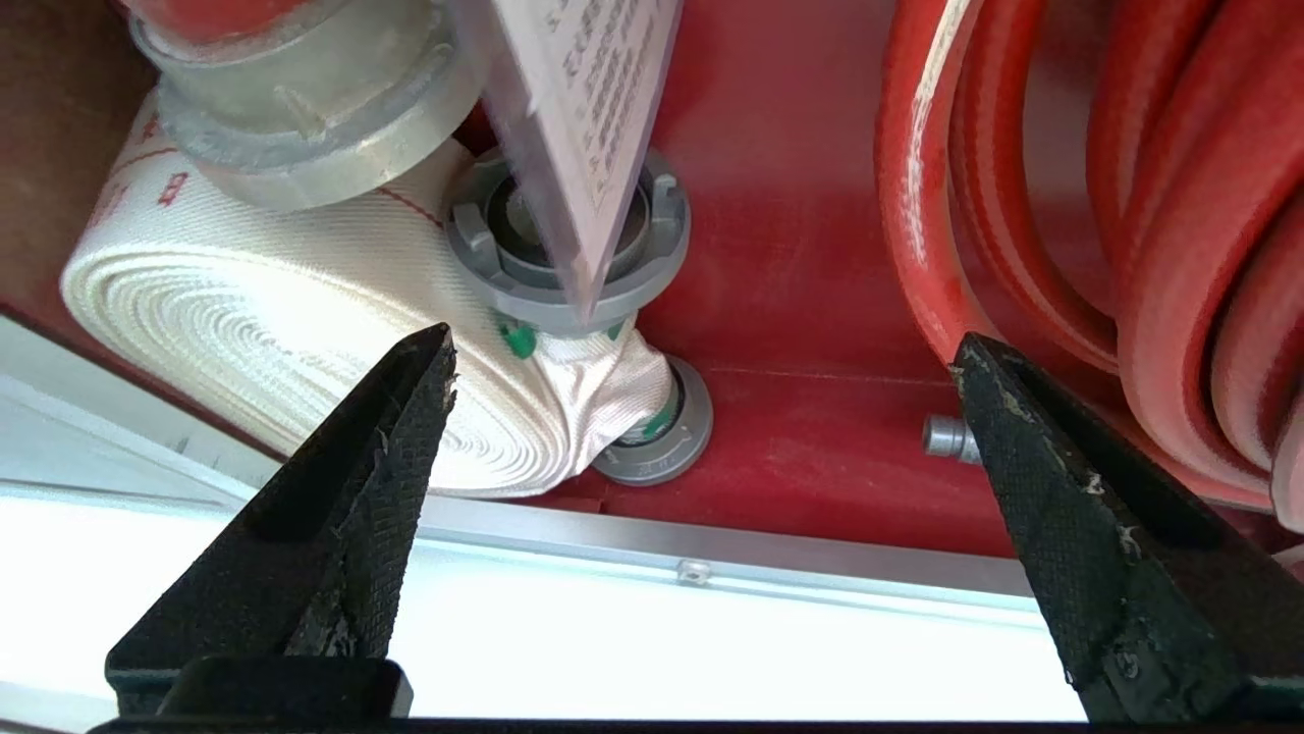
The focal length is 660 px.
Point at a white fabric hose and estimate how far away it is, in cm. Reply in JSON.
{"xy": [256, 302], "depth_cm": 27.2}
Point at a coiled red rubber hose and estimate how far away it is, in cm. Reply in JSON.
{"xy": [1197, 108], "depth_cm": 14.1}
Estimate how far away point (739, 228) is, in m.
0.382
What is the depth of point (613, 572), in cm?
43.2
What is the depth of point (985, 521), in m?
0.460
